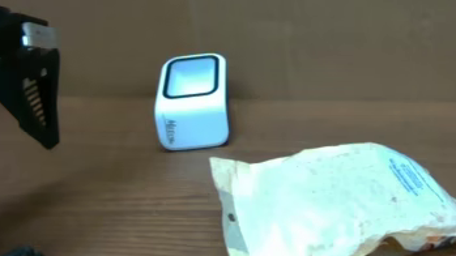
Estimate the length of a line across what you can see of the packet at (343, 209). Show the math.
Physical size ≈ 19.0 cm
Opposite edges: (224, 226), (448, 195)
Size in the image = √((448 − 224)² + (226 − 195)²) = 226 px
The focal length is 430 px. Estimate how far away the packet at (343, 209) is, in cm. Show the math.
Depth = focal length × physical size ÷ size in the image = 430 × 19.0 ÷ 226 = 36.2 cm
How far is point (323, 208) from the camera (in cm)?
33.4
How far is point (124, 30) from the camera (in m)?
0.69
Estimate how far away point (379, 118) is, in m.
0.56
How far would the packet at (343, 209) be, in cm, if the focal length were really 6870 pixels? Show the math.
Depth = focal length × physical size ÷ size in the image = 6870 × 19.0 ÷ 226 = 577.6 cm
